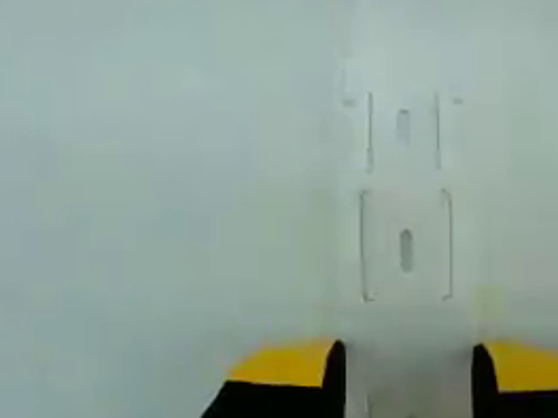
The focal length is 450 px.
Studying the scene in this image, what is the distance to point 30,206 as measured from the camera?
18.4cm

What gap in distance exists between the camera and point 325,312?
0.465 feet

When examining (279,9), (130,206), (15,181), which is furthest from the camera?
(15,181)

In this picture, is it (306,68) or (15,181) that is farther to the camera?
(15,181)

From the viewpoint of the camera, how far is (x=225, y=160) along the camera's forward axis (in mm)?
151

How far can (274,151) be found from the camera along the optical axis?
14.5 cm

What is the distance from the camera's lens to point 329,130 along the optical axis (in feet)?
0.46

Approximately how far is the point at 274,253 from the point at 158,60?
83 millimetres

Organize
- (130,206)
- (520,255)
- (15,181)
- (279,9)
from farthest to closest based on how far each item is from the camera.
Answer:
1. (15,181)
2. (130,206)
3. (279,9)
4. (520,255)

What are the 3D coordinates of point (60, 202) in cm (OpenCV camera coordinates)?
(-9.5, 0.1, 17.7)

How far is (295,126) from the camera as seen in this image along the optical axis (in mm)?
142

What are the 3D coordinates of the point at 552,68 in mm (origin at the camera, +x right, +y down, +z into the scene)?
(85, -43, 116)

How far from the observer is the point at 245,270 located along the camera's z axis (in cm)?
15.0

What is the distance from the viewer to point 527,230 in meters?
0.12

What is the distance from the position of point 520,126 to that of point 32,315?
219 mm

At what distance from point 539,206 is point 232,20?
0.12 meters

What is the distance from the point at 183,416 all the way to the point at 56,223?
0.305 ft

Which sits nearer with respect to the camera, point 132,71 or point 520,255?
point 520,255

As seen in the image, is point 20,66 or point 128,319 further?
point 20,66

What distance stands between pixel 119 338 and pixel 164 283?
36mm

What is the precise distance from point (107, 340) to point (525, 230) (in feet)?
0.53

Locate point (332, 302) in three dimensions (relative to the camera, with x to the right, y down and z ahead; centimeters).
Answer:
(1.6, 3.0, 14.1)

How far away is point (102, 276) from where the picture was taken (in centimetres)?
17.0
